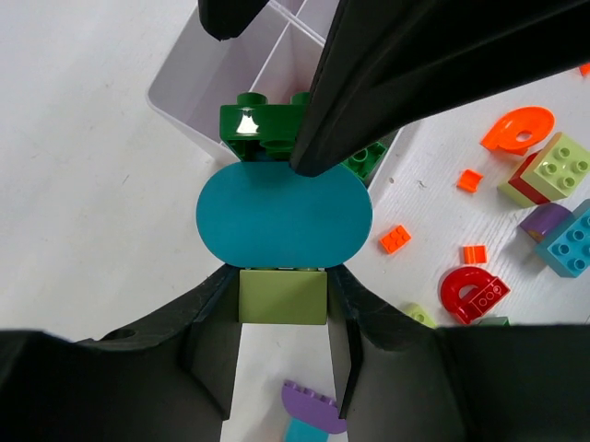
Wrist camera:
Q1. In the real world, how wide is the red arch? I need it in metres.
A1. Roughly 0.048 m.

Q2. As seen in the photo, which lies farther from the camera: the yellow-green brick at [553, 168] or the cyan oval plate?
A2. The yellow-green brick.

Q3. How do the red arch and the dark green brick at [261, 123] compare, which is closer to the camera?
A3. The dark green brick.

